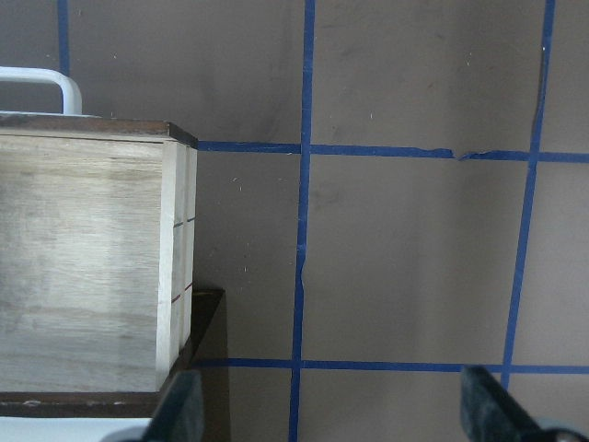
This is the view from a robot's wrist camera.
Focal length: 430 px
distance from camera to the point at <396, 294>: 18.5 inches
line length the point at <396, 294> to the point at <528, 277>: 5.8 inches
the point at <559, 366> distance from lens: 19.1 inches
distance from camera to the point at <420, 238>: 18.1 inches
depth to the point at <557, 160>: 17.6 inches
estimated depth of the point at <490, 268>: 18.3 inches
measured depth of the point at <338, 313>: 18.6 inches
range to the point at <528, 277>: 18.4 inches
